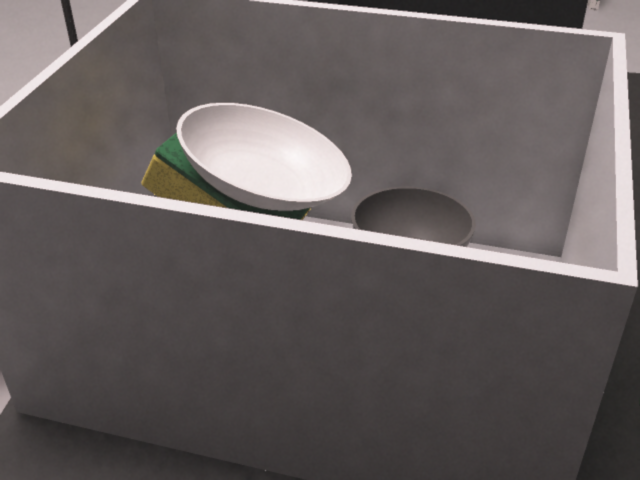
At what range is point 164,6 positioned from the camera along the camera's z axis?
0.693 meters

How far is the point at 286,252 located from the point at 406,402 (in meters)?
0.124

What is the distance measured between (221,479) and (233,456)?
1.7 cm

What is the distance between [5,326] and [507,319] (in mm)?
337

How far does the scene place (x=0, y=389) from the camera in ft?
4.930

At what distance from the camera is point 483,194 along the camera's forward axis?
722mm

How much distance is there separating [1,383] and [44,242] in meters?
1.155

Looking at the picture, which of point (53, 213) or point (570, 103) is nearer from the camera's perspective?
point (53, 213)

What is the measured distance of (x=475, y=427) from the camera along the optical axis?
477 mm

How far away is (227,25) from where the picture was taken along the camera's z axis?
0.688 metres

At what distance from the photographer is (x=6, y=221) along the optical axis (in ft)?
1.570

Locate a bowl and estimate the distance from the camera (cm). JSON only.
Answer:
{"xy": [262, 156], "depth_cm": 60.5}

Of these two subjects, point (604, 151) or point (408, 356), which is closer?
point (408, 356)

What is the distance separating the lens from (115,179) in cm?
68.1

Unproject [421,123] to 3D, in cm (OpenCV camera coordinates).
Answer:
(8.8, -10.1, 69.5)

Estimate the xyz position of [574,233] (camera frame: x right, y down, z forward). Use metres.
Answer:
(0.207, -0.005, 0.651)

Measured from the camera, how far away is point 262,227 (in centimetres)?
42.6
